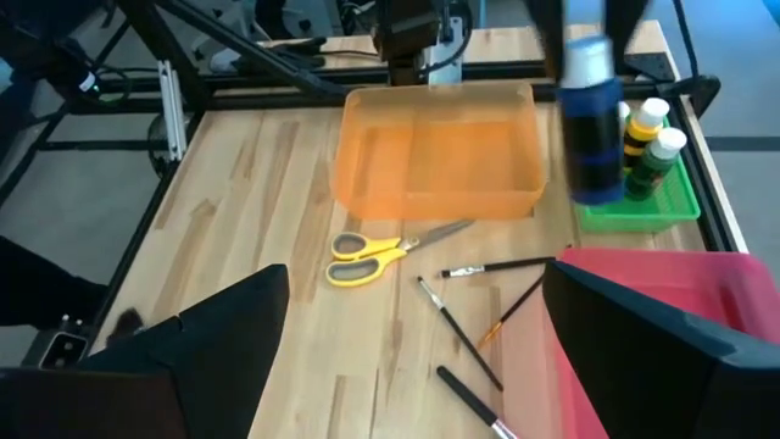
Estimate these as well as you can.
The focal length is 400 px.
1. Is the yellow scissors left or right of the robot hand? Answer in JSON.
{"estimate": "left"}
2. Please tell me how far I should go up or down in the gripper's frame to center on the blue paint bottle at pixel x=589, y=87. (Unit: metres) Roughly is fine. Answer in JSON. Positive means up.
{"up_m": 0.05}
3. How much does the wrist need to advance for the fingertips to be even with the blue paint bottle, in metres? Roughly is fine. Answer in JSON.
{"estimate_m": 0.14}
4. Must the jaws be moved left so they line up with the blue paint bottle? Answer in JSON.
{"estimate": false}
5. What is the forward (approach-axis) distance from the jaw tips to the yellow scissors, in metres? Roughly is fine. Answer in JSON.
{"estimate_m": 0.35}
